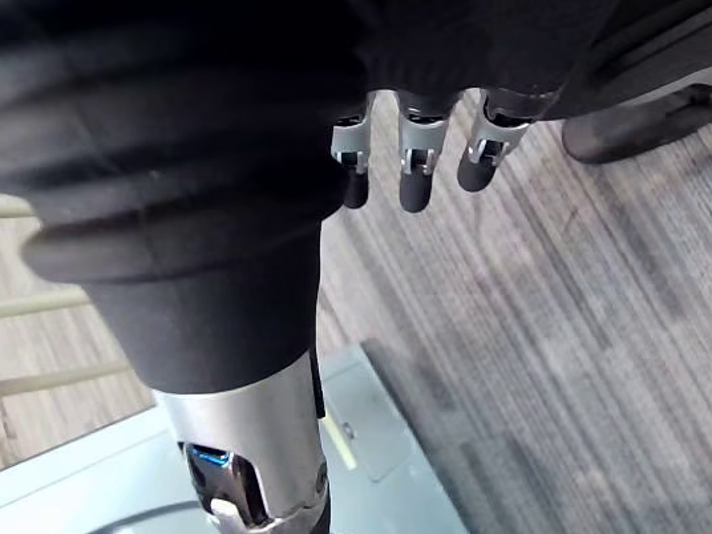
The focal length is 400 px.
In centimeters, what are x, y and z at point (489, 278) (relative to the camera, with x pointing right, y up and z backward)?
(16.3, -1.4, -49.5)

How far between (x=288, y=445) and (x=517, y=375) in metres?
0.475

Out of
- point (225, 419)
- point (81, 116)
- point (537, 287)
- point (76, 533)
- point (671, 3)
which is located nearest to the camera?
point (81, 116)

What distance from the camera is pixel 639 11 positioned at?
11.8 centimetres

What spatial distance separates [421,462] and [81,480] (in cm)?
42.0

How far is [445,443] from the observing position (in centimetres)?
55.7

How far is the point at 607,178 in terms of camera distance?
415mm

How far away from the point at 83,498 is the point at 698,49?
1.502 ft

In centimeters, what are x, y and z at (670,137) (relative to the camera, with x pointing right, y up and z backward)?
(28.4, 11.7, -37.4)

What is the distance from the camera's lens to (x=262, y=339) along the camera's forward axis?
66 mm

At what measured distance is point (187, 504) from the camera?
0.345 m

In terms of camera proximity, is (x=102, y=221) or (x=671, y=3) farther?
(x=671, y=3)

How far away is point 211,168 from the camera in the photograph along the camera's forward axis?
2.05 inches

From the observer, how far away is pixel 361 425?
1.754 ft

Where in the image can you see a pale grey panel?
[409, 488]

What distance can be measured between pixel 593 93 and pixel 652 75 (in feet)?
0.068

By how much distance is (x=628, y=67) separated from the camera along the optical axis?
15.4cm

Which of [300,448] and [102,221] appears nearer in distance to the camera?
[102,221]
